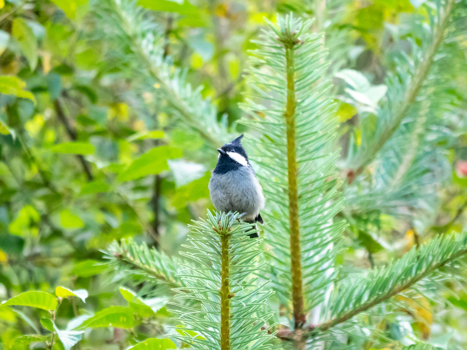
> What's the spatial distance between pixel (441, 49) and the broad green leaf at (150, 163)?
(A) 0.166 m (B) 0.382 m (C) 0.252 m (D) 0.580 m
B
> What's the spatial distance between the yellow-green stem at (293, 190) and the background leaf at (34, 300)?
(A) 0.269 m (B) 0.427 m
A
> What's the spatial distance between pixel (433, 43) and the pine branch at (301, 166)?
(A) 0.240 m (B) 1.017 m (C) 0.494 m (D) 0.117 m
A
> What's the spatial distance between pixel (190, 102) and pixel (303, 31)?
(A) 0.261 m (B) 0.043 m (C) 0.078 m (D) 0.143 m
A
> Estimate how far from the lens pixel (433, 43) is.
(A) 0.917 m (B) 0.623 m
B
